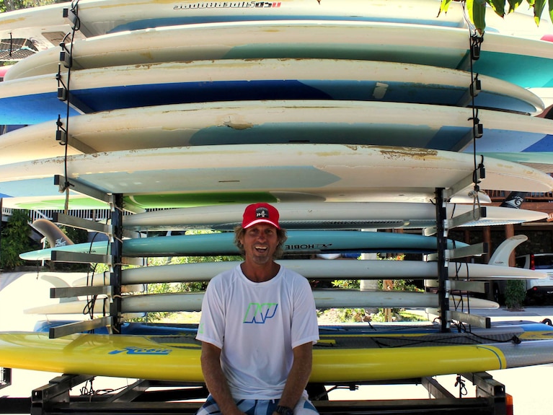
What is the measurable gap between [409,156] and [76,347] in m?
1.94

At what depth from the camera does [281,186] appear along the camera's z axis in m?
2.85

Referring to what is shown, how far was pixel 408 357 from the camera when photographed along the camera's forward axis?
85.6 inches

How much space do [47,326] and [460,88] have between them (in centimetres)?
327

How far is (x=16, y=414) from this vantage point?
3.16 meters

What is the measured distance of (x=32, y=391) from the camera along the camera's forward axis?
206cm

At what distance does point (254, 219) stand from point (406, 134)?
1134 millimetres

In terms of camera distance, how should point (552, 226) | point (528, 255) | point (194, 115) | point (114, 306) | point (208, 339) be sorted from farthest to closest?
point (552, 226) > point (528, 255) > point (114, 306) > point (194, 115) > point (208, 339)

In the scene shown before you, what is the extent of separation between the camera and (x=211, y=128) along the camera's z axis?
2460mm

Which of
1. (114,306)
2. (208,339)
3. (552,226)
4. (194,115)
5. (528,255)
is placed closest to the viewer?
(208,339)

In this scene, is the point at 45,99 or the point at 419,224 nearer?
the point at 45,99

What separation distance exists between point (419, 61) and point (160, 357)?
83.8 inches

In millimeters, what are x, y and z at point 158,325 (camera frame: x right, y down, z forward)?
(-860, 865, 3391)

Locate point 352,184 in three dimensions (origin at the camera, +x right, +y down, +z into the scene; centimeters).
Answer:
(46, -14, 280)

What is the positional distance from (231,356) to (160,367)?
1.14ft

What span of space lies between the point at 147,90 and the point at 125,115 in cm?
23

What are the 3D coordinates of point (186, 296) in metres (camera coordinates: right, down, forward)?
(-0.56, 0.55, 2.88)

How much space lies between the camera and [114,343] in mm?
2416

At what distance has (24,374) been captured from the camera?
17.6 ft

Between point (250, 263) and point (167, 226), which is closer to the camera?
point (250, 263)

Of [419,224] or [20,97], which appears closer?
[20,97]

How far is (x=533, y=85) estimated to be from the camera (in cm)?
322

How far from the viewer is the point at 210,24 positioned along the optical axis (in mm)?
2474
